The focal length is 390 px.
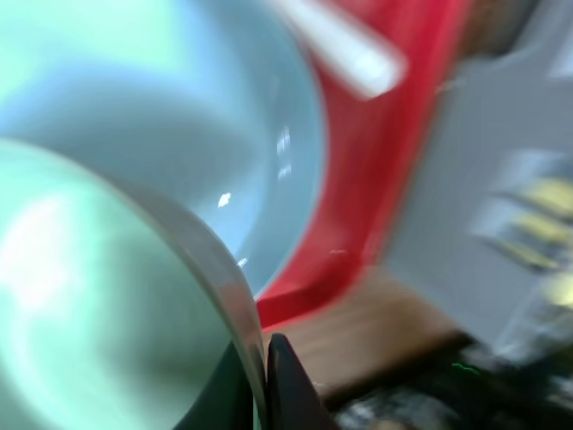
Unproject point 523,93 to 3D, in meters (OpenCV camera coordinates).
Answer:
(0.127, -0.065, 0.215)

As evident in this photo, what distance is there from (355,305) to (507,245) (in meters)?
0.128

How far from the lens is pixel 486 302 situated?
250 mm

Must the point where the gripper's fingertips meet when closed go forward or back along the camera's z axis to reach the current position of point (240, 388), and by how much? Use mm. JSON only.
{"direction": "back", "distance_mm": 29}

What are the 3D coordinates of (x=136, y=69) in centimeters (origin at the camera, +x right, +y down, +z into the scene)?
(-5.3, -5.1, 13.3)

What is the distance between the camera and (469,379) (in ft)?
1.519

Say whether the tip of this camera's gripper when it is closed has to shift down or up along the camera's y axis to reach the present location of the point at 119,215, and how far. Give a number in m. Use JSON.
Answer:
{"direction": "up", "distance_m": 0.034}

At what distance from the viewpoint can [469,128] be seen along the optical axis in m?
0.241

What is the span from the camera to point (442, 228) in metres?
0.268

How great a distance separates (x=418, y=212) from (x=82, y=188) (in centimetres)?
22.8

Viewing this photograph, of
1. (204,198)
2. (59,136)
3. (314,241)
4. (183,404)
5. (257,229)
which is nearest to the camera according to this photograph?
(183,404)

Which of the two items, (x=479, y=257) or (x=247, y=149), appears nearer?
(x=247, y=149)

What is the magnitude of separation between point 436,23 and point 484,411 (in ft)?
1.384

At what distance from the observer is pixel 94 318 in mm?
113

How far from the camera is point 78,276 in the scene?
11.3cm

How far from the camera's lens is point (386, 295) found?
1.132 feet

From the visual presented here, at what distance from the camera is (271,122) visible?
177 mm

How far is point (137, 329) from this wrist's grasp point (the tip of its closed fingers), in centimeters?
4.2

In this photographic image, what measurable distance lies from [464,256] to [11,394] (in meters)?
0.248

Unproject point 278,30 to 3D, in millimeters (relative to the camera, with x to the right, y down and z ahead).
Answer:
(-3, -74, 156)

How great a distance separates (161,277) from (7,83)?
0.080 meters

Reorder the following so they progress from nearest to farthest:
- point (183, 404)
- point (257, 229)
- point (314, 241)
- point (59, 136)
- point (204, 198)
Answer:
point (183, 404), point (59, 136), point (204, 198), point (257, 229), point (314, 241)

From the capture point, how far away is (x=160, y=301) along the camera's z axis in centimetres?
11.3

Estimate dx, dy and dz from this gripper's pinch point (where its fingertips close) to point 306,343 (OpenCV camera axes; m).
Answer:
(0.022, 0.070, 0.219)

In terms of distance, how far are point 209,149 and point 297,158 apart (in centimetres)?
4.5

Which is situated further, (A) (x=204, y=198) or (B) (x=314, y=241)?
(B) (x=314, y=241)

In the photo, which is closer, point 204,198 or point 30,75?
point 30,75
